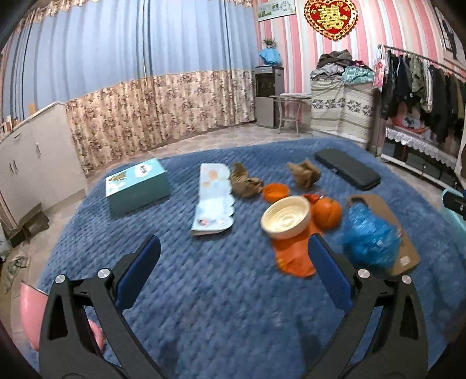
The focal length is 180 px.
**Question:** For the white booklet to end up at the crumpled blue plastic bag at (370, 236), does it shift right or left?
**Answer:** right

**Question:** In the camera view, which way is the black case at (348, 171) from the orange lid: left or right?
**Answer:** right

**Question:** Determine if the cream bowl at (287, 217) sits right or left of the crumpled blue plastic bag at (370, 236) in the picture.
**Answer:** left

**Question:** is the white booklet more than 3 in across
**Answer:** no

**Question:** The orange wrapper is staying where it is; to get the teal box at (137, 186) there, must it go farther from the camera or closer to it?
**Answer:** closer

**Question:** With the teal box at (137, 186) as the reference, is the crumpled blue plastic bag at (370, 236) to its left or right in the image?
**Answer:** right

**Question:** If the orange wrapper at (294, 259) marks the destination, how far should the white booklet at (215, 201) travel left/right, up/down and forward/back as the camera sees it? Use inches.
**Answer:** right 3.5, down 2.0, back 4.2

